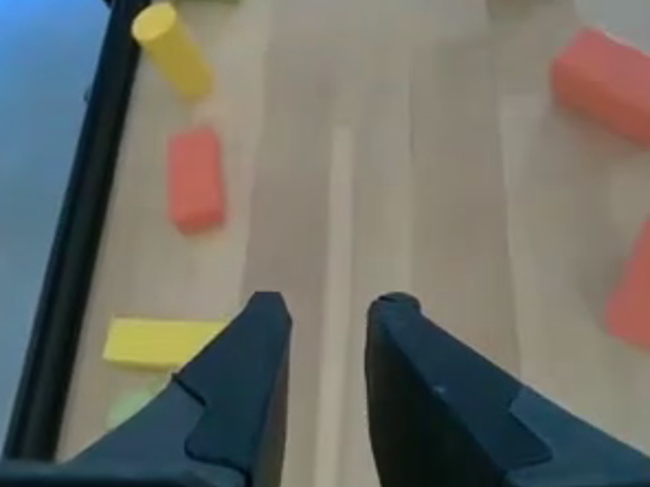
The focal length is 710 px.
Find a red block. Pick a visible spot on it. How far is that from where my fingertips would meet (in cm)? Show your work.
Where the fingertips would meet: at (327, 327), depth ≈ 11.0 cm
Red block: at (194, 150), depth ≈ 43.8 cm
Forward = object depth - fingertip depth = 43.8 - 11.0 = 32.8 cm
Right of the fingertips ≈ -5.1 cm
Down from the fingertips ≈ -5.2 cm
Total distance = √(forward² + right² + down²) = √(32.8² + (-5.1)² + (-5.2)²) = 33.6 cm
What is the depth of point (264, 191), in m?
0.42
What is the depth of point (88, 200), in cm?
45.0
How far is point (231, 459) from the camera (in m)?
0.06
